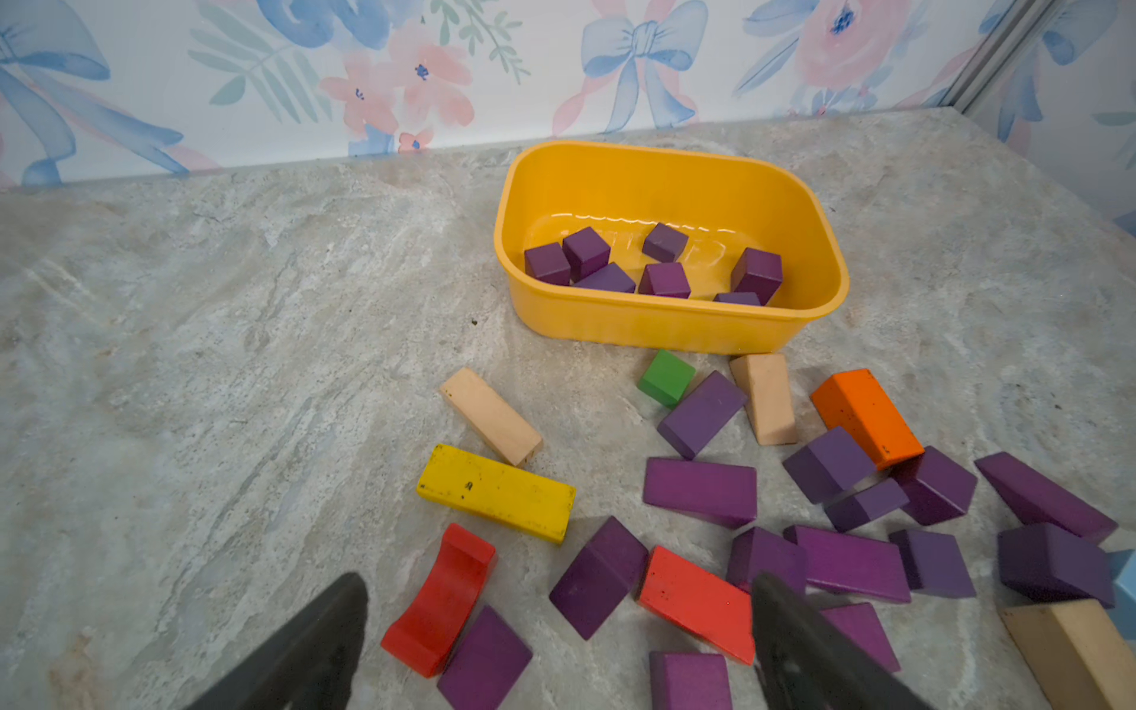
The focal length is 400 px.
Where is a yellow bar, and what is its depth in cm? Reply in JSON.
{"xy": [463, 481], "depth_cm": 23.3}
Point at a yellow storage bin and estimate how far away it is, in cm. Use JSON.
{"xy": [739, 203], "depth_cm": 35.6}
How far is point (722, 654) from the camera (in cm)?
20.4
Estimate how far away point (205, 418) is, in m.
0.262
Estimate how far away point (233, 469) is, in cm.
24.5
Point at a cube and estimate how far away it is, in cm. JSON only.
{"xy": [936, 573], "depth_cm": 22.2}
